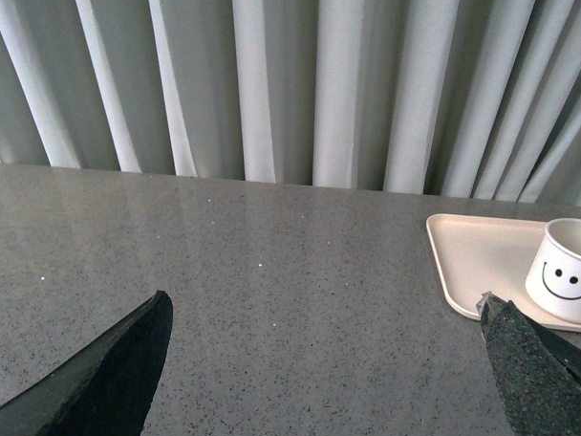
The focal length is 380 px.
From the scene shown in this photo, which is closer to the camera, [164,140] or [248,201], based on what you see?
[248,201]

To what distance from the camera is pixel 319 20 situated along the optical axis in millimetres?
567

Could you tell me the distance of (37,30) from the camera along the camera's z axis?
0.63 metres

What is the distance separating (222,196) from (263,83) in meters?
0.20

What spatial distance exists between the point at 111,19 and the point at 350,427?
65.2 cm

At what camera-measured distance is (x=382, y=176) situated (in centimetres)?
72.4

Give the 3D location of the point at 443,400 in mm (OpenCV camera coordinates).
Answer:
(138, 163, 337)

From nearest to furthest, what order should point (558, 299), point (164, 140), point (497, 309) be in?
point (497, 309), point (558, 299), point (164, 140)

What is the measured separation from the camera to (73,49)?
0.67 m

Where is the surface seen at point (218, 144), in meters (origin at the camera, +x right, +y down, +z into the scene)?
(-0.137, -0.139, 0.727)

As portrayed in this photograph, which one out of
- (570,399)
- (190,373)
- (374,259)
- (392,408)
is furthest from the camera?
(374,259)

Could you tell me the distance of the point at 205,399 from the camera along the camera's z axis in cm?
33.3

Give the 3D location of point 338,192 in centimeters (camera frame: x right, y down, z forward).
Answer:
(8.8, -4.6, 69.8)

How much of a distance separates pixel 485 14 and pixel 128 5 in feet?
1.76

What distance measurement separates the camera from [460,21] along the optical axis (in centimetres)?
54.8

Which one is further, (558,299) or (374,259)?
(374,259)

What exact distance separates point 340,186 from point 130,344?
2.150ft

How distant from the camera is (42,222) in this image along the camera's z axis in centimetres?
59.9

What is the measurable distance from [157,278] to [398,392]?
1.018 ft

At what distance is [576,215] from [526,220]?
0.12 meters

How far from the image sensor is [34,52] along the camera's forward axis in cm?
64.5

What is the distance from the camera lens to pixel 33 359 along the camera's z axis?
1.208 feet

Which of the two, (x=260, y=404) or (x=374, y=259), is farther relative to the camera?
(x=374, y=259)
